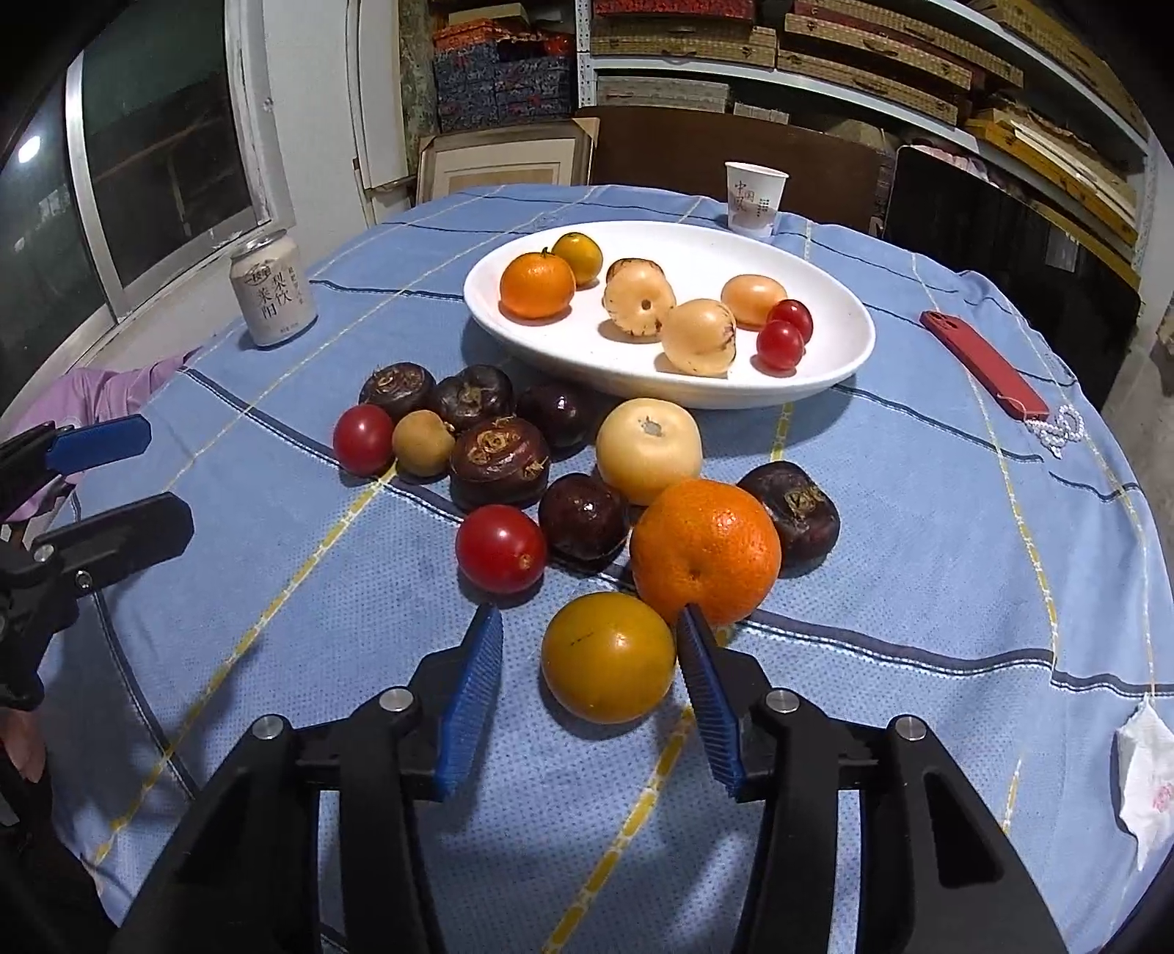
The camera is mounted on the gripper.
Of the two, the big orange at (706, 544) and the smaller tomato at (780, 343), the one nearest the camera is the big orange.
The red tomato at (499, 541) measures thirty millimetres across.
